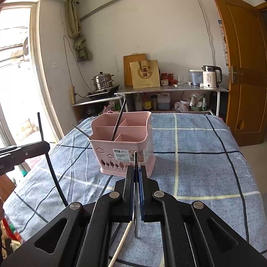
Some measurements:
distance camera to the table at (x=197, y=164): 11.7 inches
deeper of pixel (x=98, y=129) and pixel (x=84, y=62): pixel (x=84, y=62)
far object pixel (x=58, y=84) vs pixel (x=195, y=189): pixel (x=58, y=84)
